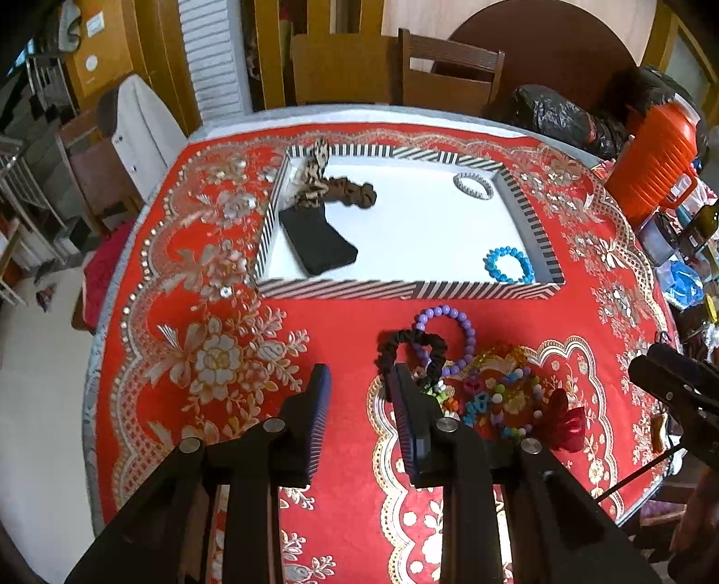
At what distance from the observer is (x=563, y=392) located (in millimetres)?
200

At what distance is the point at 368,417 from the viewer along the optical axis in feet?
0.717

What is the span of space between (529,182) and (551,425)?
0.413m

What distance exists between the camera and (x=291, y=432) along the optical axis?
7.6 cm

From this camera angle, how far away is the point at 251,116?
0.490 metres

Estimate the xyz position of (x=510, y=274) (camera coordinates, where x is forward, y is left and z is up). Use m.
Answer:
(0.299, -0.178, 0.021)

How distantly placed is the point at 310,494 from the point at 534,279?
0.332 meters

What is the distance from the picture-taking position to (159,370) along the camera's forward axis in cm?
22.2

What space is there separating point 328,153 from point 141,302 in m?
0.302

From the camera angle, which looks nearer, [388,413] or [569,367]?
[388,413]

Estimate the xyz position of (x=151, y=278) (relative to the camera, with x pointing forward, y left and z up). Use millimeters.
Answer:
(275, 253, 18)

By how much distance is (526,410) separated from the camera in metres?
0.221

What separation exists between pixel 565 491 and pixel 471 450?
3.1 centimetres

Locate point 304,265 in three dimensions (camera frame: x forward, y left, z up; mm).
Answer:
(266, 52, 26)

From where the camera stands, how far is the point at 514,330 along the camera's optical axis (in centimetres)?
26.6

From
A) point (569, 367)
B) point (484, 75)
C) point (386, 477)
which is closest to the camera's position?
point (386, 477)

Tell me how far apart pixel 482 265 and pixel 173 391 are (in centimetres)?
35.5

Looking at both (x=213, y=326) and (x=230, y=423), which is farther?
(x=213, y=326)

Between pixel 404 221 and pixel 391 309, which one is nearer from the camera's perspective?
pixel 391 309

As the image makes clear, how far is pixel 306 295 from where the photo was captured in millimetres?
265

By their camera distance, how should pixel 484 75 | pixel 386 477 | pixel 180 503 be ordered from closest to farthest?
pixel 180 503, pixel 386 477, pixel 484 75

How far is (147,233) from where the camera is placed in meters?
0.311

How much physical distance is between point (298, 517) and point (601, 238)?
0.599m
